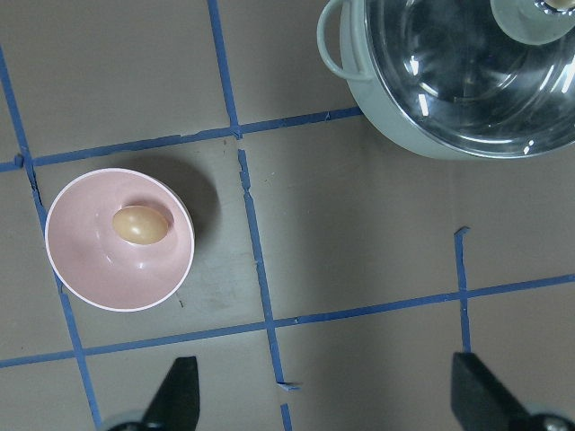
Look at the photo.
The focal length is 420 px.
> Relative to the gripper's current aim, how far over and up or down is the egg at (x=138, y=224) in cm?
17.7 centimetres to the left and 1.8 centimetres up
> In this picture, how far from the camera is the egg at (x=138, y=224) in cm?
45.2 centimetres
